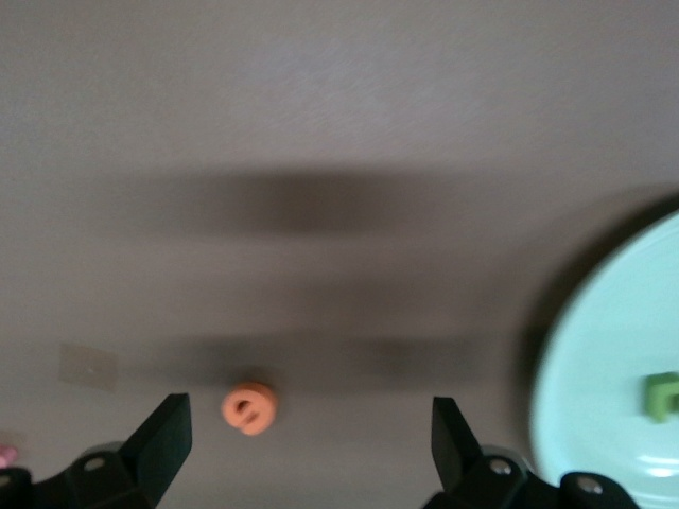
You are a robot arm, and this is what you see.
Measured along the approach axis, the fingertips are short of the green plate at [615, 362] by 3.7 centimetres.
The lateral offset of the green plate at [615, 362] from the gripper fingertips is 14.7 centimetres right.
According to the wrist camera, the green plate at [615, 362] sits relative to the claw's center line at 0.3 centimetres up.
